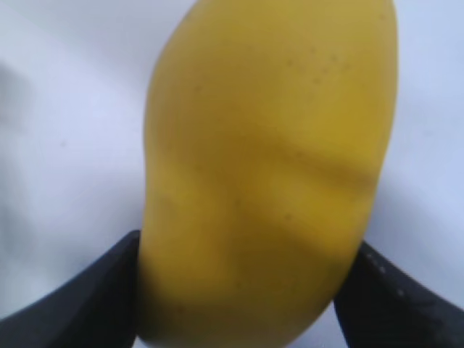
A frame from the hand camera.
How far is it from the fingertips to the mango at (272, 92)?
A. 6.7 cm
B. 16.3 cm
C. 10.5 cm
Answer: A. 6.7 cm
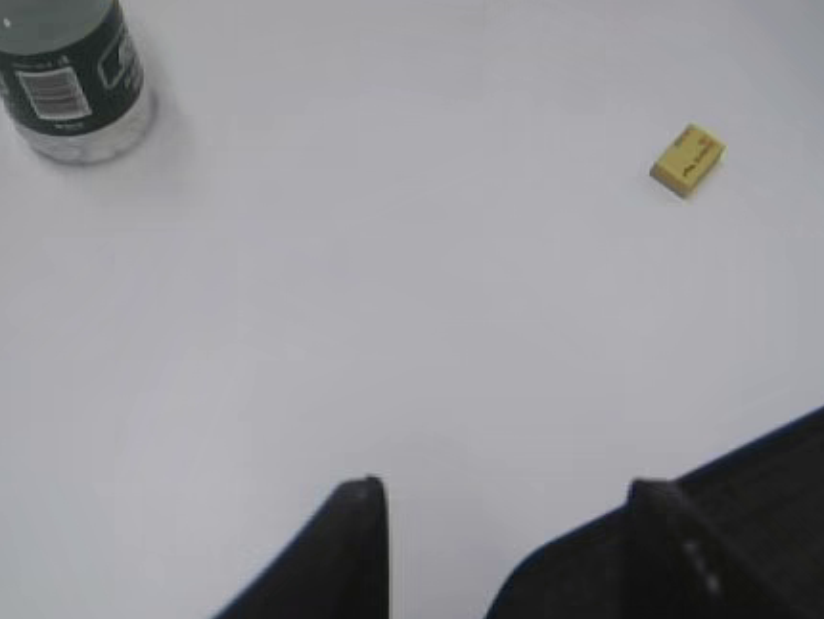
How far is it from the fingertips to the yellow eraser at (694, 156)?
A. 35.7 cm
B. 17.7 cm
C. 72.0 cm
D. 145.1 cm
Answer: A. 35.7 cm
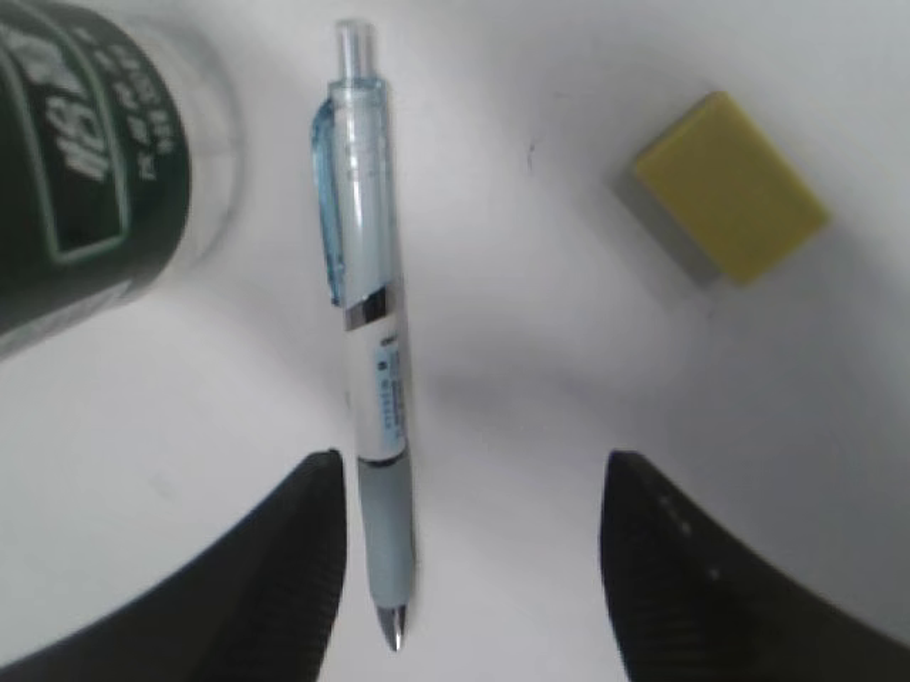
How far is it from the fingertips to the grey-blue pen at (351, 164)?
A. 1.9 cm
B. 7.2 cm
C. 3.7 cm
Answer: B. 7.2 cm
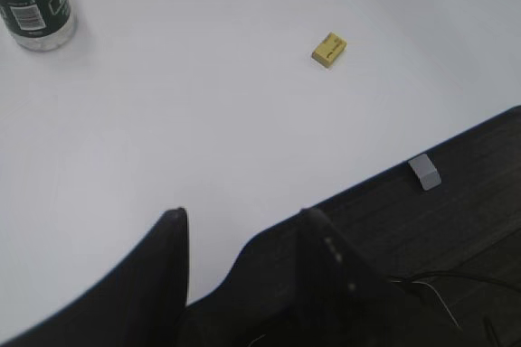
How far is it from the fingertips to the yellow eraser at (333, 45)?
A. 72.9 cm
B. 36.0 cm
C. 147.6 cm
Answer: B. 36.0 cm
